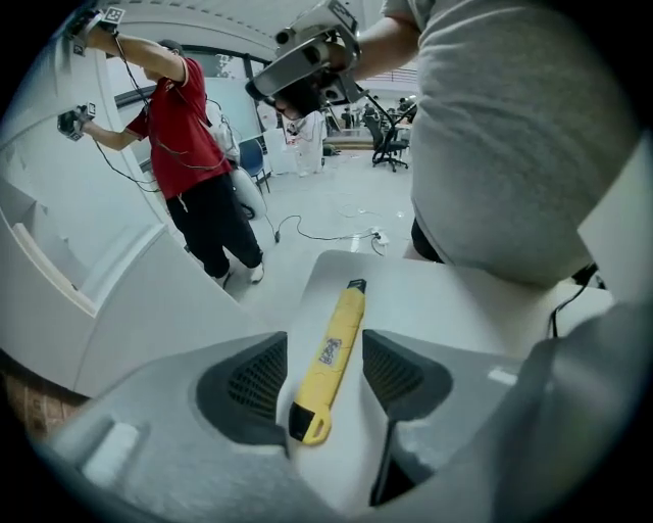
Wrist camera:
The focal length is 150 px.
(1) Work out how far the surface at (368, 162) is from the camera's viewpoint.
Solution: The camera is 2.62 meters from the surface at (368, 162).
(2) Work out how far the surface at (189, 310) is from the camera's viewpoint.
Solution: The camera is 0.48 meters from the surface at (189, 310).
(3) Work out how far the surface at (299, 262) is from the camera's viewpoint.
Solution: The camera is 1.21 meters from the surface at (299, 262).
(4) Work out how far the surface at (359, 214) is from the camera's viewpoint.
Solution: The camera is 1.54 meters from the surface at (359, 214).
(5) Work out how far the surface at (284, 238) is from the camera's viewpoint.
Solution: The camera is 1.42 meters from the surface at (284, 238).
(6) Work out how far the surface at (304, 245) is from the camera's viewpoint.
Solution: The camera is 1.33 meters from the surface at (304, 245).
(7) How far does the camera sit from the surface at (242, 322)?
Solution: Looks like 0.82 meters.
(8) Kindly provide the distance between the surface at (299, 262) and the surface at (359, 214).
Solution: Just about 0.81 meters.
